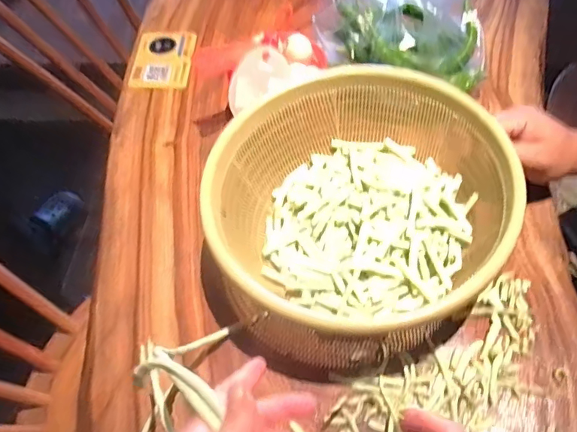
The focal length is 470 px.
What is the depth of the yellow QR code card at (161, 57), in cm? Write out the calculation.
Opposite edges: (128, 86), (195, 34)
Actual size ≈ 13.2 cm
Apparent size = √((195 - 128)² + (86 - 34)²) = 85 px
Depth = focal length × actual size / apparent size = 470 × 13.2 / 85 = 73.0 cm
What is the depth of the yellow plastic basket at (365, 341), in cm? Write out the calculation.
Opposite edges: (198, 203), (526, 203)
Actual size ≈ 36.6 cm
Apparent size = 526 - 198 = 328 px
Depth = focal length × actual size / apparent size = 470 × 36.6 / 328 = 52.4 cm
